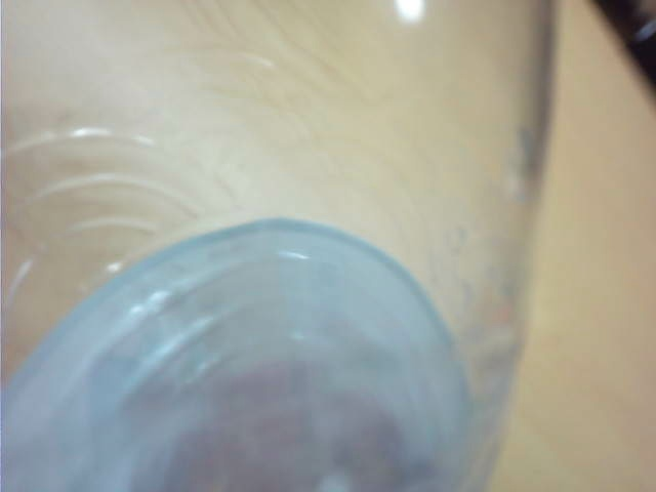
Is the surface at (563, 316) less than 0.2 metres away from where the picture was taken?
No.
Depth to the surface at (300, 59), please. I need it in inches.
10.5 inches.
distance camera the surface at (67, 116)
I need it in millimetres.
190 millimetres.
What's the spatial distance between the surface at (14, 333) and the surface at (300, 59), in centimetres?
19.4 centimetres.
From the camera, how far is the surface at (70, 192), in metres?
0.186 metres.
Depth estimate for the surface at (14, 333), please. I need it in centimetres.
16.8 centimetres.
